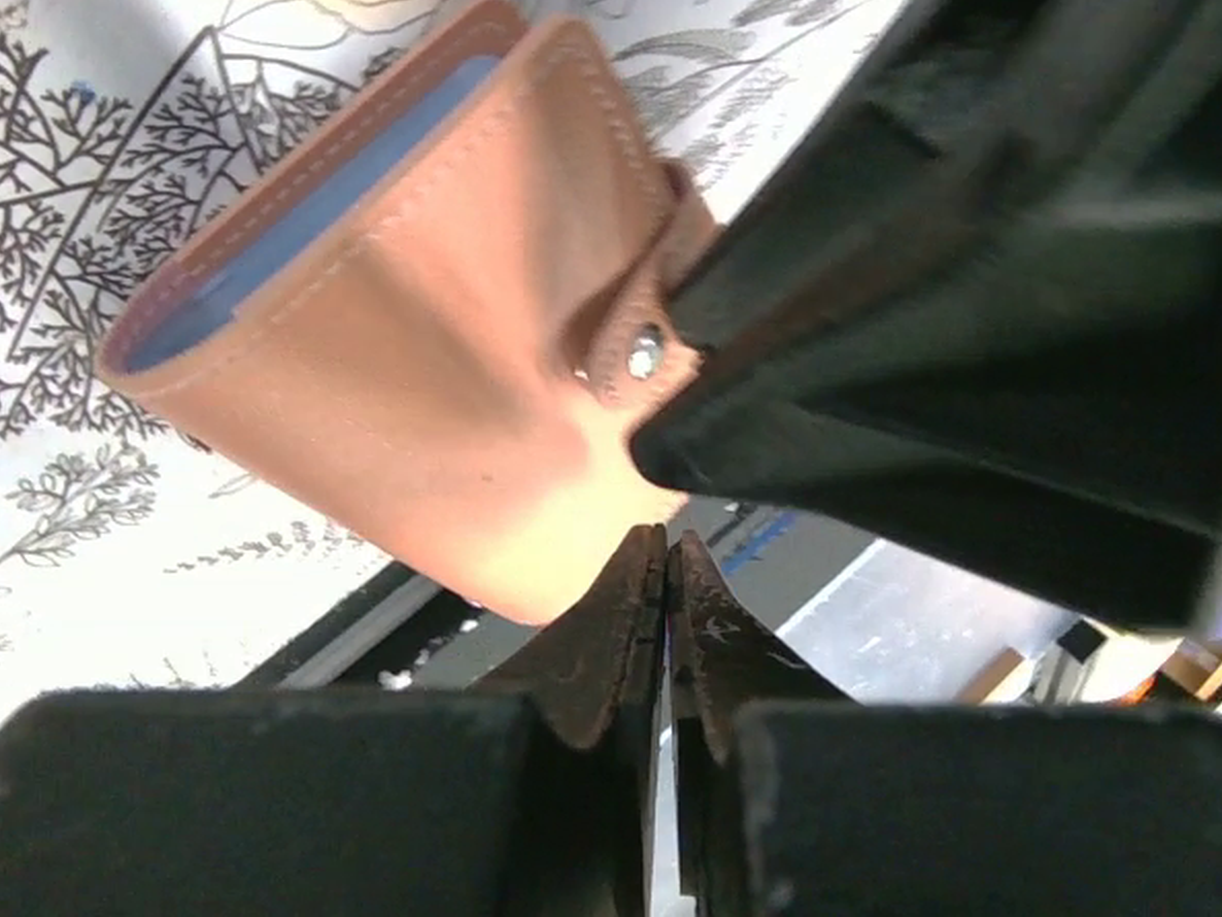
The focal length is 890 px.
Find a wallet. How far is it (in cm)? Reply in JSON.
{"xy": [400, 338], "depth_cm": 12.3}
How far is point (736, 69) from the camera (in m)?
0.16
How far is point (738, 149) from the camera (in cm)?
17.2
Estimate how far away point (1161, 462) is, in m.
0.09
